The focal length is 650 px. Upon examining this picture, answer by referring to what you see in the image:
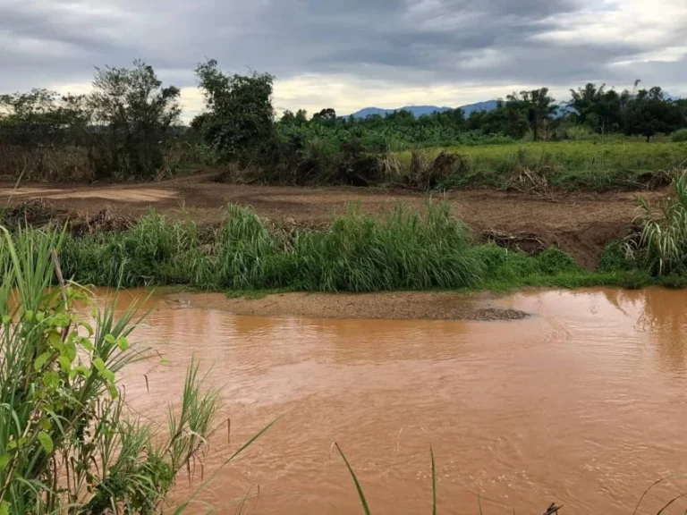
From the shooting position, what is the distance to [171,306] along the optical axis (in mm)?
9648

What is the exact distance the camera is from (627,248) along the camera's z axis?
10.5 metres

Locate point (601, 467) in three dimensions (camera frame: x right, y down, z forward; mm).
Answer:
(1757, 1428, 4406)

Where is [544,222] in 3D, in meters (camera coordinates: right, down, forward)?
(3.74, -0.66, 12.04)

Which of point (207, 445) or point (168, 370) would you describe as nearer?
point (207, 445)

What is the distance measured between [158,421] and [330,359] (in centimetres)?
221

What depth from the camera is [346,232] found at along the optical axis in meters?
9.91

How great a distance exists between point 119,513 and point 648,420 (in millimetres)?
4006

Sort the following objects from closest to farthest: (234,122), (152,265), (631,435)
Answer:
1. (631,435)
2. (152,265)
3. (234,122)

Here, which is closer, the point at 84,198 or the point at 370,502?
the point at 370,502

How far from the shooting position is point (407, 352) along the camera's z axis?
23.2 ft

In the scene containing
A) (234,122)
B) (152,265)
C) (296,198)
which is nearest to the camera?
(152,265)

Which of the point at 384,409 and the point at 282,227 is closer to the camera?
the point at 384,409

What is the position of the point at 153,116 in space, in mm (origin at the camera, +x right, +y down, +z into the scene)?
(-6361, -4715, 21656)

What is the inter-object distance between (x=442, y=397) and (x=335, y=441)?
124 centimetres

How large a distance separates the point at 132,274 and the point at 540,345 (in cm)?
672

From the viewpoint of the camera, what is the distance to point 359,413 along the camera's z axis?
5348mm

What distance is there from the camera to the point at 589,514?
3906 mm

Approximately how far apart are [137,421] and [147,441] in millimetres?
630

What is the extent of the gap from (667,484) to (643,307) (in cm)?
514

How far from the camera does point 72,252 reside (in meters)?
11.2

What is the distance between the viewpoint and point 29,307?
274cm

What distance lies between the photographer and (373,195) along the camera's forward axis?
1596 centimetres
